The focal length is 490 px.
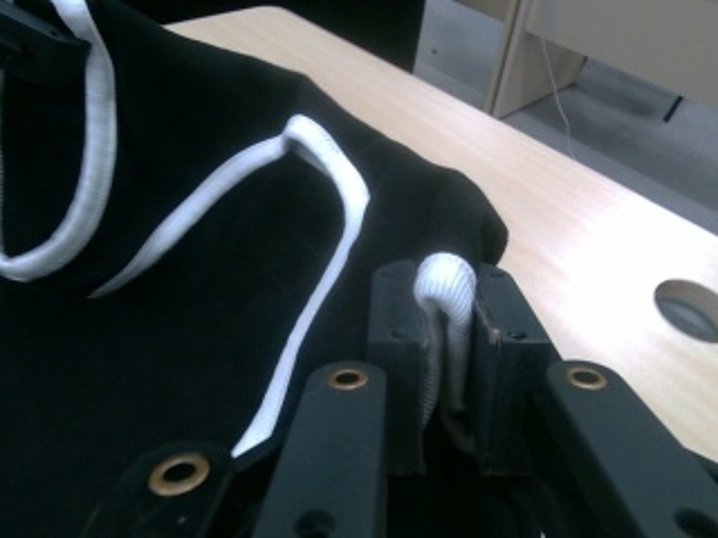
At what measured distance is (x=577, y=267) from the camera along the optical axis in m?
0.308

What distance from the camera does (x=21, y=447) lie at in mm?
215

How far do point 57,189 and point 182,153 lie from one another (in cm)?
5.7

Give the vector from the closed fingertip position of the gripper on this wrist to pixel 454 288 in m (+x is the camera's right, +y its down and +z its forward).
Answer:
(0.001, -0.003, -0.021)

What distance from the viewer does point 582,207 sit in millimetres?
350

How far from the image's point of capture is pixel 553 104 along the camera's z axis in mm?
2004

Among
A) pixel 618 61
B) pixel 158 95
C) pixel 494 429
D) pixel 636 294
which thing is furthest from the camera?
pixel 618 61

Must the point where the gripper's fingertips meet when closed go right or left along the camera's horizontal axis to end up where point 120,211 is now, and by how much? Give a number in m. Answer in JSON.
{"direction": "left", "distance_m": 0.121}

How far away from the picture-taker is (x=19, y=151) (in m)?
0.216

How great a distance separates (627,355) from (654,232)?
0.123 meters

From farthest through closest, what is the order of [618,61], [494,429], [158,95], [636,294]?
[618,61] → [636,294] → [158,95] → [494,429]

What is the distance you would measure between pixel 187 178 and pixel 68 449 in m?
0.126

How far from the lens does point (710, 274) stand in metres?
0.309

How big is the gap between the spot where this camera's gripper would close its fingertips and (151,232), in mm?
158

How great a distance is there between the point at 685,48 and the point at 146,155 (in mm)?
1531

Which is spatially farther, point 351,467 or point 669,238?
point 669,238

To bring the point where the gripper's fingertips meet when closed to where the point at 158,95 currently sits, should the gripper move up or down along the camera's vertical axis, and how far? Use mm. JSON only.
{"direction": "up", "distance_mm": 80}

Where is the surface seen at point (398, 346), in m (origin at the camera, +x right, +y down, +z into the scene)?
(0.006, 0.012, 0.075)

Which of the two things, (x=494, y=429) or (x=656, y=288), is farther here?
(x=656, y=288)

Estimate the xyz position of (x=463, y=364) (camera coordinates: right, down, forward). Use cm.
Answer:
(2.0, 1.8, 9.3)

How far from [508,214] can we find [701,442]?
18.0cm

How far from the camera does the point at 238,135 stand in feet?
0.716

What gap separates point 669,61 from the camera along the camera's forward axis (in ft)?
4.264

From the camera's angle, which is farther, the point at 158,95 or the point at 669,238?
the point at 669,238

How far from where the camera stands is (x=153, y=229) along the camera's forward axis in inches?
8.82

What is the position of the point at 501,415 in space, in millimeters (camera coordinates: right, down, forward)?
(23, 24, 77)

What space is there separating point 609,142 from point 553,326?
1.836 metres
